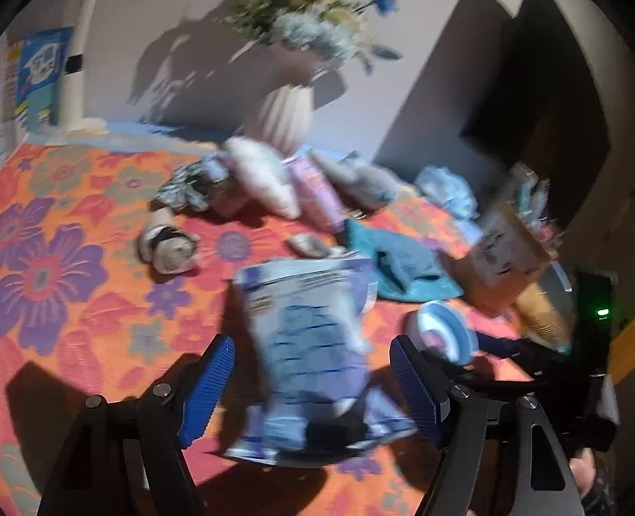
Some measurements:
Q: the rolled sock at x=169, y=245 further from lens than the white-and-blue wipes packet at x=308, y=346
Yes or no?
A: Yes.
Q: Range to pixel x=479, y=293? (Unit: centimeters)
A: 26.2 centimeters.
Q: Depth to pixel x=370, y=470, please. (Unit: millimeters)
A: 110 millimeters.
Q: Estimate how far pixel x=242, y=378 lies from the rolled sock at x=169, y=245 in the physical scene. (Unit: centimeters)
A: 9.3 centimeters.
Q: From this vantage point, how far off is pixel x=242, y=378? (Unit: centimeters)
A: 13.0 centimeters.
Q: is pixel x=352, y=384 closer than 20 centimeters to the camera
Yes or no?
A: Yes.
